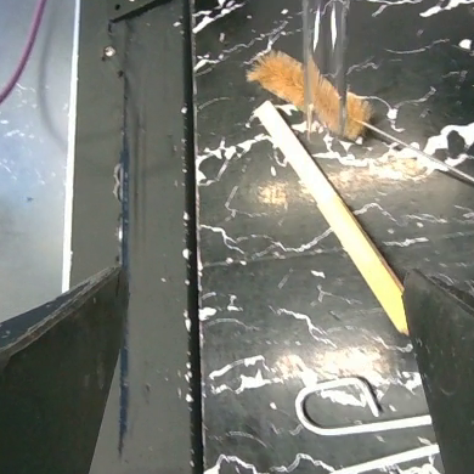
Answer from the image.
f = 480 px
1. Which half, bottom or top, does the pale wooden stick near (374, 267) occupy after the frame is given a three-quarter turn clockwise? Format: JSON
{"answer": "top"}
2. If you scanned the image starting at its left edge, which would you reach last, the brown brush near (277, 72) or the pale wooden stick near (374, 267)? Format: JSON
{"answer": "the pale wooden stick"}
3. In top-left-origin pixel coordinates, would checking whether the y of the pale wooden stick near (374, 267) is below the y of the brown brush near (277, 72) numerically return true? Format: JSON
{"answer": "no"}
